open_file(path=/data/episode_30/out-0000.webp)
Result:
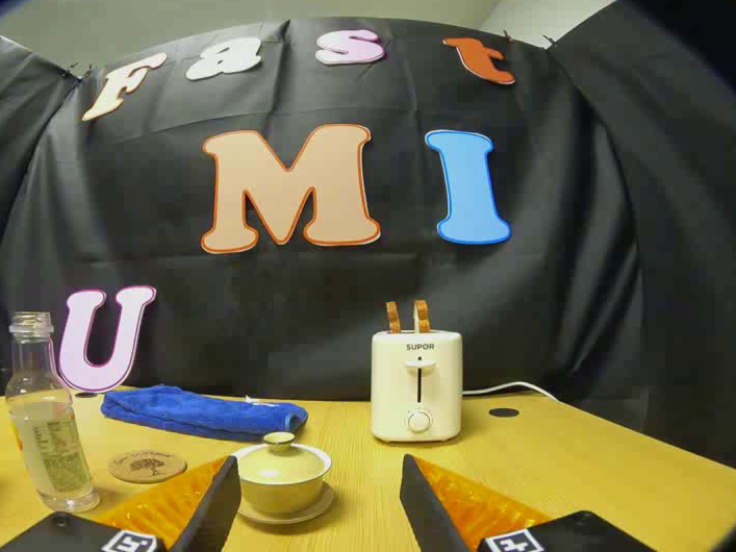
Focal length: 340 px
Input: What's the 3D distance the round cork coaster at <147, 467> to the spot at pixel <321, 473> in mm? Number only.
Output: 232
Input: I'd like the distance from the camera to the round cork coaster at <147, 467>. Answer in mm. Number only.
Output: 259
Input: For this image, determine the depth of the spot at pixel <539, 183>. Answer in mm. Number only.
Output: 758
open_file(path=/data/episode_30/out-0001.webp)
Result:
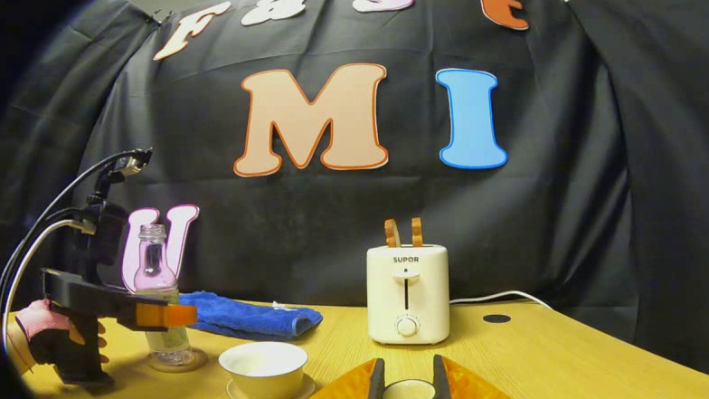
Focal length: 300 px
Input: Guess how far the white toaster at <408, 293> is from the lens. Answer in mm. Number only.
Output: 409
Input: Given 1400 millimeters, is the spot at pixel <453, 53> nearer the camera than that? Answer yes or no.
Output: yes
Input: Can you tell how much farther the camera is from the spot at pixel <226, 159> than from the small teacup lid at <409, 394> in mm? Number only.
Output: 676
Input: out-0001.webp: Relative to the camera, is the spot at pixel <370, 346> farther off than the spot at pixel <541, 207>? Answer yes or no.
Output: no
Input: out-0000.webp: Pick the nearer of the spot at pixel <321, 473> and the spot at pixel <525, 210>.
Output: spot at pixel <321, 473>
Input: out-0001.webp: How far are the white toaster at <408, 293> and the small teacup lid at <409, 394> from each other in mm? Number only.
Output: 316
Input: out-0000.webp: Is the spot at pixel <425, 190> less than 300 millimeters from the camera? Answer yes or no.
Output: no
